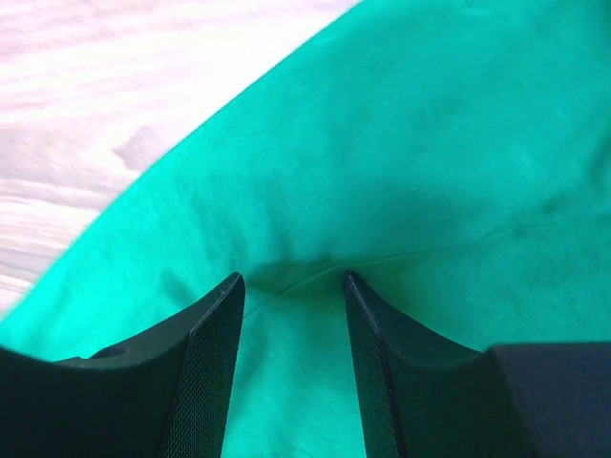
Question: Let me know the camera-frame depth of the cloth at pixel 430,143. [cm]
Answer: 12.5 centimeters, roughly.

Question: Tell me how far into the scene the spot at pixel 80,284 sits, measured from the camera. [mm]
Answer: 217 millimeters from the camera.

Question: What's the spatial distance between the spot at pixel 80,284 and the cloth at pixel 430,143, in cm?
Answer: About 20.6 centimeters apart.

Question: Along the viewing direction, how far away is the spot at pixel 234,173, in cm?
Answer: Somewhere near 15.5 centimeters.

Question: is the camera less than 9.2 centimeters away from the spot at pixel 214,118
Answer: nope

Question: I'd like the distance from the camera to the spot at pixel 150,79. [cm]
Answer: 16.3 centimeters or so.

